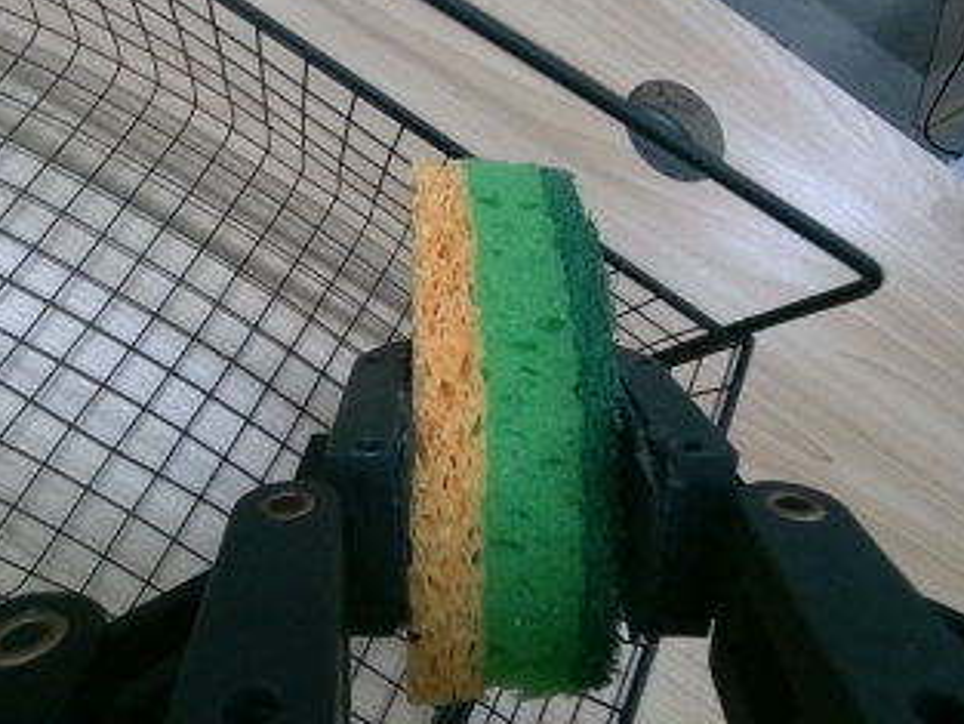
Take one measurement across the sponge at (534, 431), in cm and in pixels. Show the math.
Physical size ≈ 2.4 cm
Edges: (417, 430), (614, 433)
Apparent size = √((614 − 417)² + (433 − 430)²) = 197 px
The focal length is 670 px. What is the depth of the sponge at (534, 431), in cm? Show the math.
Depth = focal length × physical size / apparent size = 670 × 2.4 / 197 = 8.2 cm
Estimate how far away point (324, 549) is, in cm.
6.4
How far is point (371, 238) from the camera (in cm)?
22.6
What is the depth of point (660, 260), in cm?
26.3
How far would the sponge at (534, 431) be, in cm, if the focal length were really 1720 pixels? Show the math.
Depth = focal length × physical size / apparent size = 1720 × 2.4 / 197 = 21.0 cm
